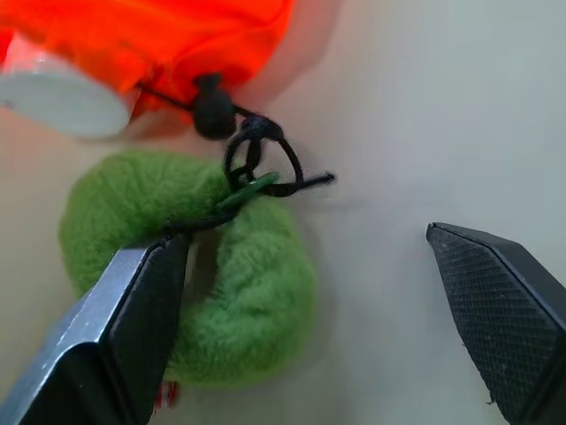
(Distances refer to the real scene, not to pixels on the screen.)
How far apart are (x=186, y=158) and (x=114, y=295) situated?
4.6cm

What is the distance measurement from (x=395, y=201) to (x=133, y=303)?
0.267ft

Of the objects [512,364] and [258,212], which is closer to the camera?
[512,364]

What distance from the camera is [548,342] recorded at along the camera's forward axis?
0.193 feet

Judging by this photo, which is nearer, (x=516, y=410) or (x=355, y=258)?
(x=516, y=410)

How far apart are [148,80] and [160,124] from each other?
0.070 ft

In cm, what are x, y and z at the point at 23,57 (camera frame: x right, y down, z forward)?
(-7.4, -4.5, 10.0)

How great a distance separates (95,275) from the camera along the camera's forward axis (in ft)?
0.288

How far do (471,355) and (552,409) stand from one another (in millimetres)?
19

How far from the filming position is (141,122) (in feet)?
0.425

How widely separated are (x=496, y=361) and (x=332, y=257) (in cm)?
4.8

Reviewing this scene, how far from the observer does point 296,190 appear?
0.358ft

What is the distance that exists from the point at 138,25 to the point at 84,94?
0.088 feet

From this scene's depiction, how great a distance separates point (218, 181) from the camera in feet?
0.307

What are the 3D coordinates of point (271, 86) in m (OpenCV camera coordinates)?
(-0.003, -0.047, 0.129)

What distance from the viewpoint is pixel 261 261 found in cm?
8.5

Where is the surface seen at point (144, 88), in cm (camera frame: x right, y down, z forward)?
(-4.3, -4.0, 11.1)

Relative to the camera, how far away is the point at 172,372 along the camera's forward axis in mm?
84

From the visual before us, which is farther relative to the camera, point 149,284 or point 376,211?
point 376,211

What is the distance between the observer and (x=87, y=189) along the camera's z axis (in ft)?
0.303

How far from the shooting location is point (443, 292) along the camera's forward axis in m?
0.099
